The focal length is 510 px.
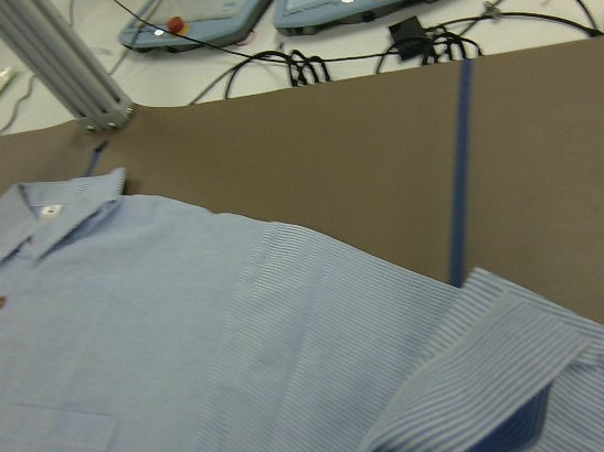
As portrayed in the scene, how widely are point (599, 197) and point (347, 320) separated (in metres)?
0.18

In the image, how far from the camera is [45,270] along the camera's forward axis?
49.1 centimetres

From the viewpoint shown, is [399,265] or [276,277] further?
[276,277]

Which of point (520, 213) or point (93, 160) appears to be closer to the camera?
point (520, 213)

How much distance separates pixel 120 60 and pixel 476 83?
0.74m

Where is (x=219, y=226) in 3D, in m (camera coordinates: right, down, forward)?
(-0.071, 0.000, 0.440)

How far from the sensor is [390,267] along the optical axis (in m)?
0.35

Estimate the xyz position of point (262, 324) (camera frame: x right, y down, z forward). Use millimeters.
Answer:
(-28, 70, 362)

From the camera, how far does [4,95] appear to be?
1066mm

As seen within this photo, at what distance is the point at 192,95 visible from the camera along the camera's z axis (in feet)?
2.59

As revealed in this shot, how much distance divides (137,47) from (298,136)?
58.5cm

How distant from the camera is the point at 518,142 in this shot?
1.226 feet

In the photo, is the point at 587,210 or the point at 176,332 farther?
the point at 176,332

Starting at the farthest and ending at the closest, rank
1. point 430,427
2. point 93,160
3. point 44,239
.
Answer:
point 93,160
point 44,239
point 430,427

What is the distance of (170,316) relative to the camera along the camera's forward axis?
1.305 ft

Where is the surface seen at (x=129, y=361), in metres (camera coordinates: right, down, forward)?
(-0.129, 0.101, 0.386)

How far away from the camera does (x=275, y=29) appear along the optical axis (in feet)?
2.67

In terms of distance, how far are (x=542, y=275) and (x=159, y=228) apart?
320mm

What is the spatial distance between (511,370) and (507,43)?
526mm

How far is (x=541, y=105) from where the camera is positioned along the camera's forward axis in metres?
0.39

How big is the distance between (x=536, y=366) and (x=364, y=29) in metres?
0.64

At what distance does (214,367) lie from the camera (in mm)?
355

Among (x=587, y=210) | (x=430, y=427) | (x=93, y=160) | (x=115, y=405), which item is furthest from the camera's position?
(x=93, y=160)
